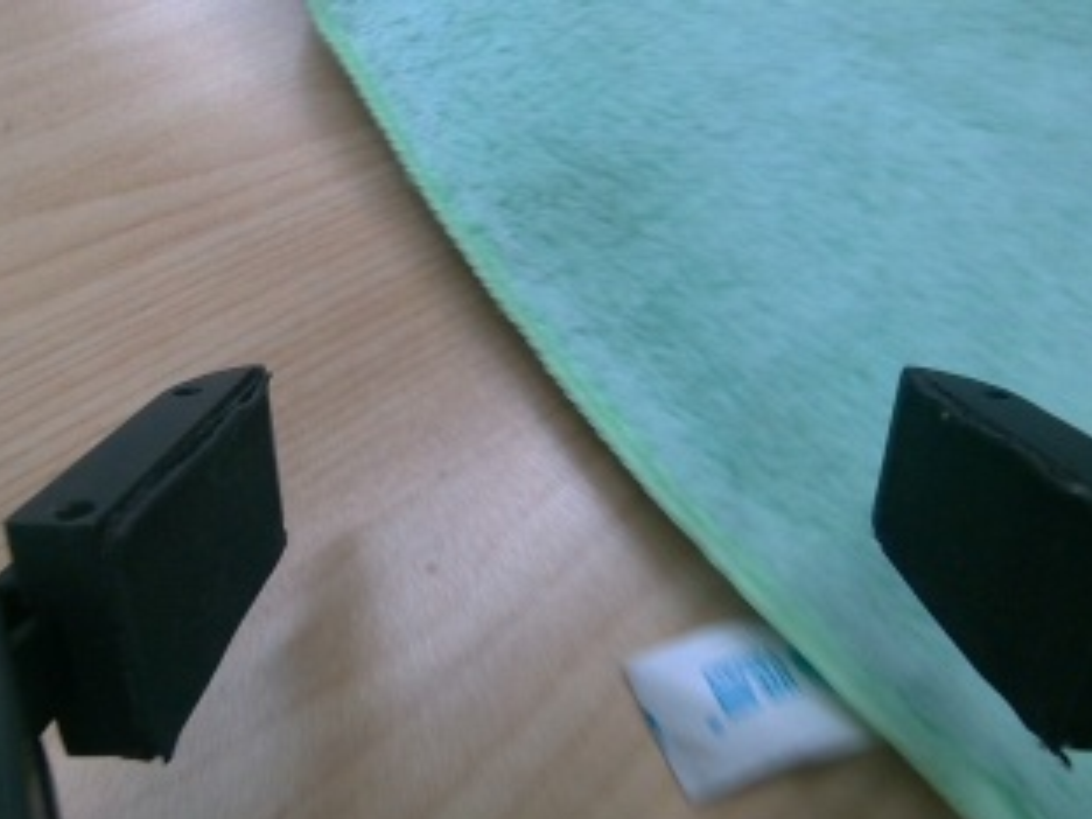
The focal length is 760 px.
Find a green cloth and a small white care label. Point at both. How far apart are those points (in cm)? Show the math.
Green cloth: at (771, 197), depth ~ 15.4 cm
Small white care label: at (747, 719), depth ~ 11.1 cm
Offset in the image plane ~ 9.1 cm
Depth offset = 15.4 - 11.1 = 4.3 cm
Straight-line distance = sqrt(offset in the image plane**2 + depth offset**2) = sqrt(9.1**2 + 4.3**2) = 10.1 cm
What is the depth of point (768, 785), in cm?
10.7
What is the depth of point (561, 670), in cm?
11.3
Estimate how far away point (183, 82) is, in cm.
16.6
